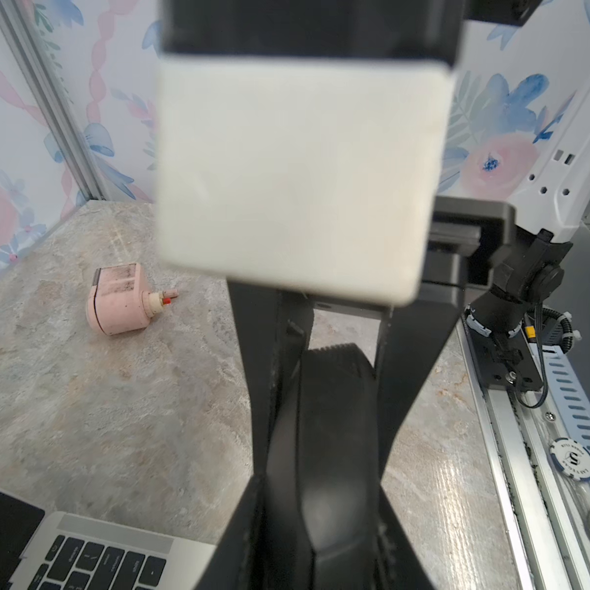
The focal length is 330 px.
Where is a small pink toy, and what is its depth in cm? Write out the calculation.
Position in the image: (122, 306)
Edge pixels: (86, 304), (175, 290)
Span in the image = sqrt((175 - 86)^2 + (304 - 290)^2) = 90 px
Real span ≈ 12.0 cm
Distance from the camera = focal length * real span / span in the image = 330 * 12.0 / 90 = 44.0 cm
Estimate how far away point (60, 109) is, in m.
0.640
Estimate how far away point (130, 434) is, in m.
0.358
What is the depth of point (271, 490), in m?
0.073
